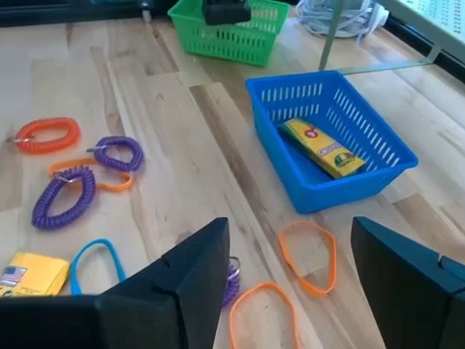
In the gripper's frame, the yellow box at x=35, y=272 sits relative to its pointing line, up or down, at 8.4 centimetres down.
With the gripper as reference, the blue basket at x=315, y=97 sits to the right.
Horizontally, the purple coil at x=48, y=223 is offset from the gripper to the left.
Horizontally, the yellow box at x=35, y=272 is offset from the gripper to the left.
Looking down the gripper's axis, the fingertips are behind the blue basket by 28.0 centimetres.
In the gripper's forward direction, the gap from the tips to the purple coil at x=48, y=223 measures 12.2 centimetres.
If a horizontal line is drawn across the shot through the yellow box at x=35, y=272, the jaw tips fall above it.
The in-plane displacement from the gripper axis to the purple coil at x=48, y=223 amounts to 18.5 centimetres left and 6.8 centimetres down.
